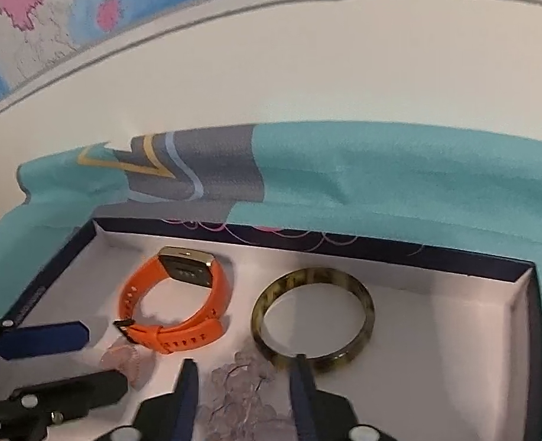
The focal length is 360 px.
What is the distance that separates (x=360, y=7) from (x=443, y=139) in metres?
0.10

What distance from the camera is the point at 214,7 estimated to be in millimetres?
237

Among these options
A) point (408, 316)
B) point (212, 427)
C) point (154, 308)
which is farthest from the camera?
point (154, 308)

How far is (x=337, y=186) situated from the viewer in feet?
0.87

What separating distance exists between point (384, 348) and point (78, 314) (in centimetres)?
19.5

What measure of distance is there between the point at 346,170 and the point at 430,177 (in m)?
0.06

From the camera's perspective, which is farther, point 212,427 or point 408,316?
point 408,316

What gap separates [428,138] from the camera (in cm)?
22.1

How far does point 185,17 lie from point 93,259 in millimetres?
206

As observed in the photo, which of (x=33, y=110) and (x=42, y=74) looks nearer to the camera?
(x=42, y=74)

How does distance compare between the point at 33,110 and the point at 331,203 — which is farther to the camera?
the point at 33,110

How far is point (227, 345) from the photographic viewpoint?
17.5 cm

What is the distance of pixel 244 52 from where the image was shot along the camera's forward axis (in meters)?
0.26

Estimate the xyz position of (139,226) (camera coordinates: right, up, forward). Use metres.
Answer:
(-0.093, -0.003, 0.246)

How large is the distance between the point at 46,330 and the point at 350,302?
16.4 cm

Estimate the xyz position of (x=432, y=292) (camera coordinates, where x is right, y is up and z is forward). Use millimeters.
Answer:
(82, -33, 167)

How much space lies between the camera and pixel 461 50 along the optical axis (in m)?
0.19

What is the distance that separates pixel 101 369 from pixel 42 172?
1.231 ft

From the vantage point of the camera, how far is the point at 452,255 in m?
0.15

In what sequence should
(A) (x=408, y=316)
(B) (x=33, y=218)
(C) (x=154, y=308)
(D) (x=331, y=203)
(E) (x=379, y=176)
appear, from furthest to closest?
(B) (x=33, y=218), (D) (x=331, y=203), (E) (x=379, y=176), (C) (x=154, y=308), (A) (x=408, y=316)

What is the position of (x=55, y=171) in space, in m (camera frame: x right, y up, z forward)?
(-0.282, 0.075, 0.420)

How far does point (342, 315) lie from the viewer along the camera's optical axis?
0.571 feet

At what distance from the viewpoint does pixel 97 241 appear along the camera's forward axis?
10.49 inches
